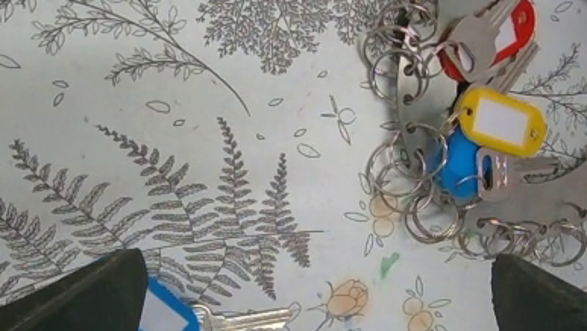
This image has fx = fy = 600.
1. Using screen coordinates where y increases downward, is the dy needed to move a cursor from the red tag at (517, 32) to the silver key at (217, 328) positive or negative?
positive
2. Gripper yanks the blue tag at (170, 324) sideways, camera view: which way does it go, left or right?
right
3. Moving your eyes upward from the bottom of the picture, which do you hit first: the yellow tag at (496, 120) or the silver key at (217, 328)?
the silver key
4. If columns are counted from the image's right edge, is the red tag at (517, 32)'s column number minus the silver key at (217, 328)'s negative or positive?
negative
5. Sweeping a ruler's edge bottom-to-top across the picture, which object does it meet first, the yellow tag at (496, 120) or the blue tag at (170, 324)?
the blue tag
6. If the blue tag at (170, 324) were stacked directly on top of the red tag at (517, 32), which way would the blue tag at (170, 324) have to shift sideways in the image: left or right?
right
